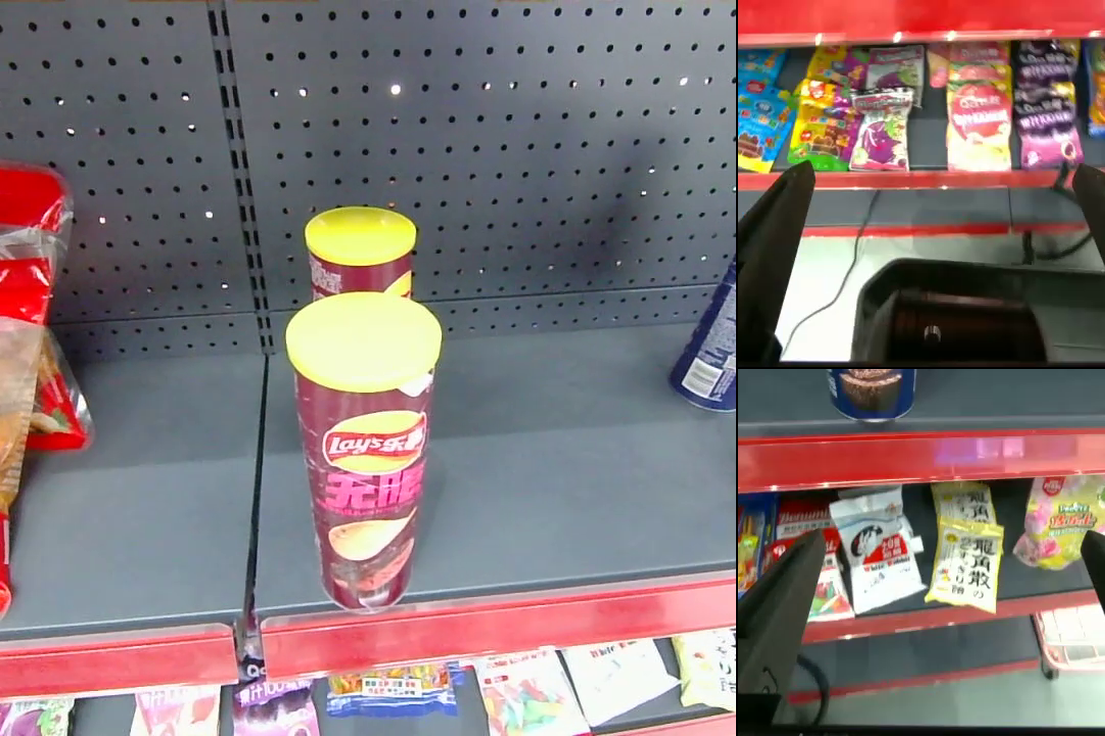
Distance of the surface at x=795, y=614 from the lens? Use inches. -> 3.8 in.
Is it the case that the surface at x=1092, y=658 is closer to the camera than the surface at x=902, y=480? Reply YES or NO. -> NO.
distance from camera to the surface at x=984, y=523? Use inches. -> 27.6 in.
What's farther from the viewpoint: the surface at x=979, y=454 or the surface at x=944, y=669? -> The surface at x=944, y=669.
